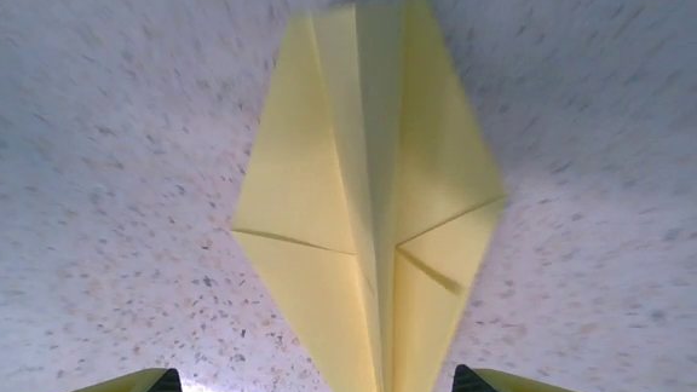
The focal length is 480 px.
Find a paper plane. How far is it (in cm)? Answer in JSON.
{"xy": [370, 249], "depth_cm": 18.1}
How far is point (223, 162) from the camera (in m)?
0.223
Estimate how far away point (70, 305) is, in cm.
24.1
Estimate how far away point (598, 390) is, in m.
0.189
